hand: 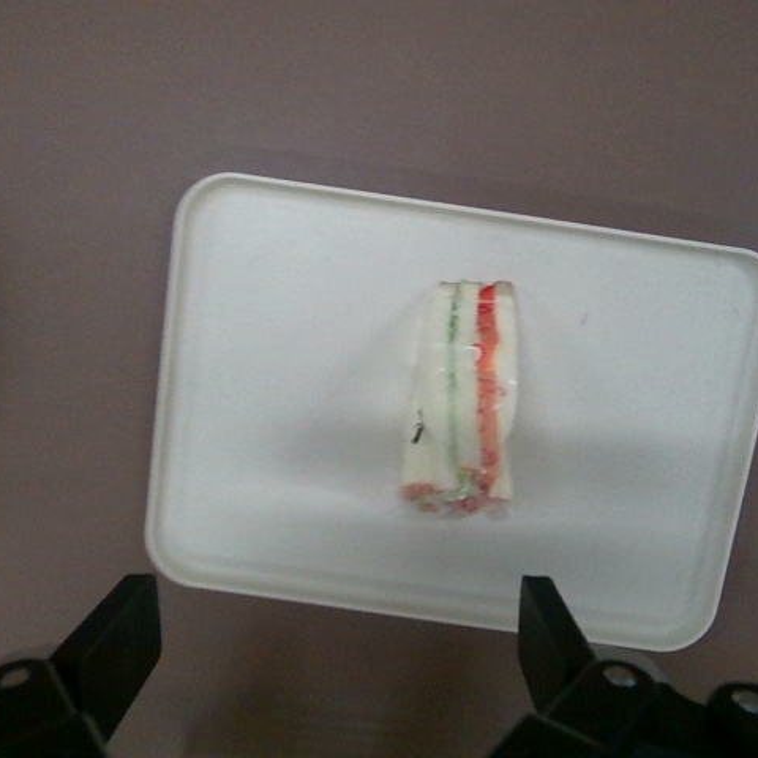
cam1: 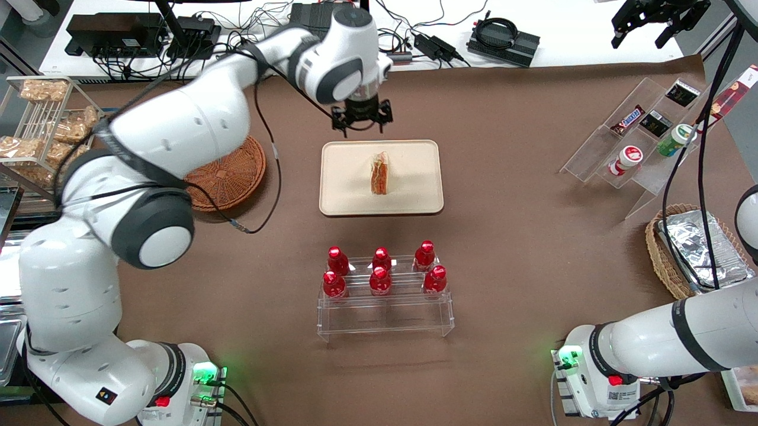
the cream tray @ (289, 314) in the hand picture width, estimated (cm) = 26.8
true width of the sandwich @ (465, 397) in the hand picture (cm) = 6.6
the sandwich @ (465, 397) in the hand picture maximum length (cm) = 15.1
